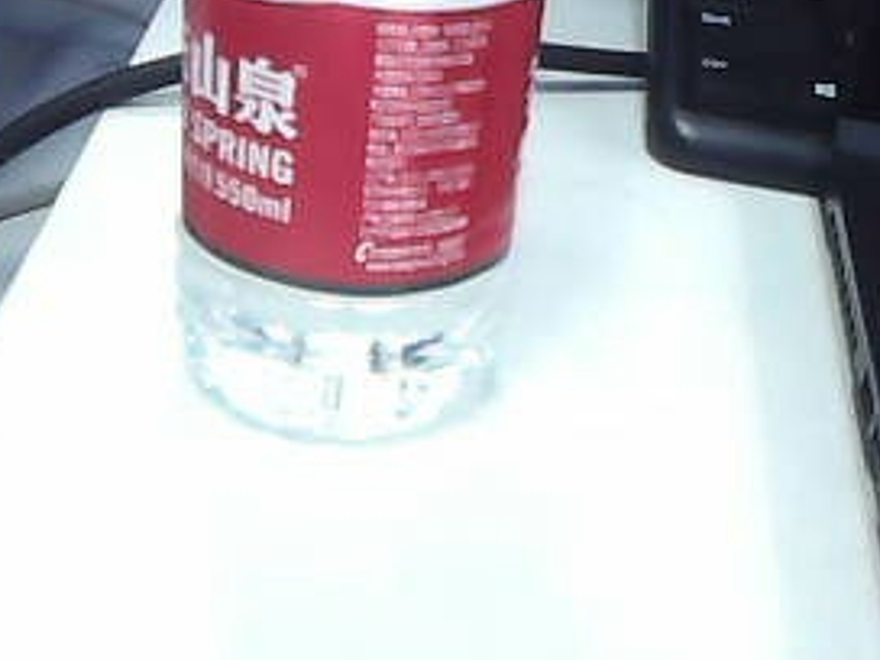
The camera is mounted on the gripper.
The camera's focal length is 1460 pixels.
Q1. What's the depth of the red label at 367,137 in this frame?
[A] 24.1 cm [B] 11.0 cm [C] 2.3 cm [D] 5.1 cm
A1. [A]

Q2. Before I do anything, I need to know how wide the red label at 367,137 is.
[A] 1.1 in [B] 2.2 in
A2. [B]

